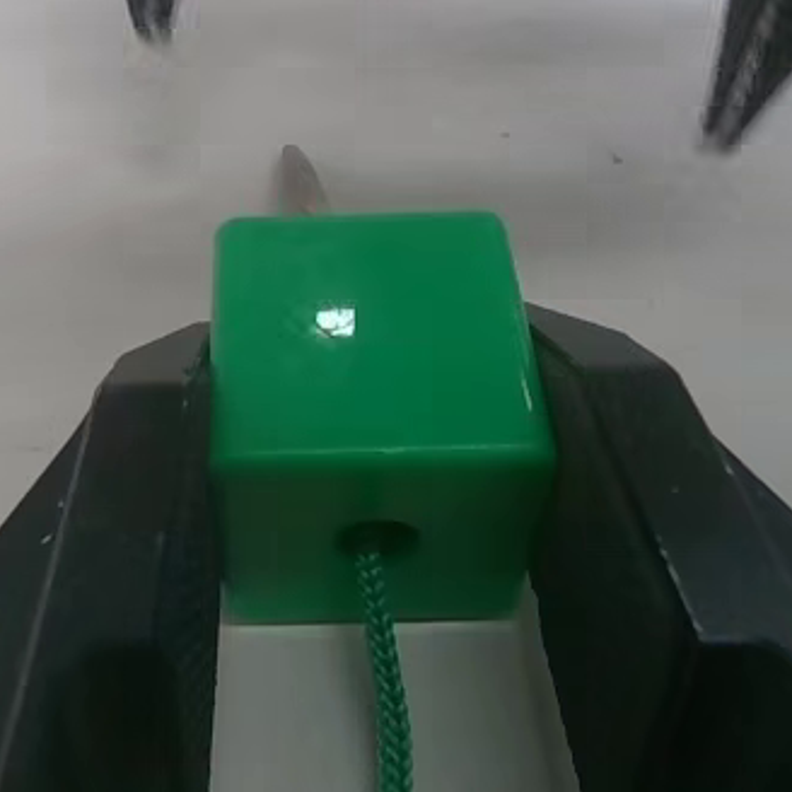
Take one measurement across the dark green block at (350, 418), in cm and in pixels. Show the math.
Physical span ≈ 2.7 cm
Endpoints: (214, 422), (545, 413)
Span in pixels = √((545 − 214)² + (422 − 413)²) = 331 px
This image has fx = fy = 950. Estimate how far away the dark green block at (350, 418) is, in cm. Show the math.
Distance from the camera = focal length × physical span ÷ span in pixels = 950 × 2.7 ÷ 331 = 7.7 cm
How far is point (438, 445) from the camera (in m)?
0.07
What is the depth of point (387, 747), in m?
0.08
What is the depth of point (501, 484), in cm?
7.6
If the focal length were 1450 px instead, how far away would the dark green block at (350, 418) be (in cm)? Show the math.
Distance from the camera = focal length × physical span ÷ span in pixels = 1450 × 2.7 ÷ 331 = 11.8 cm
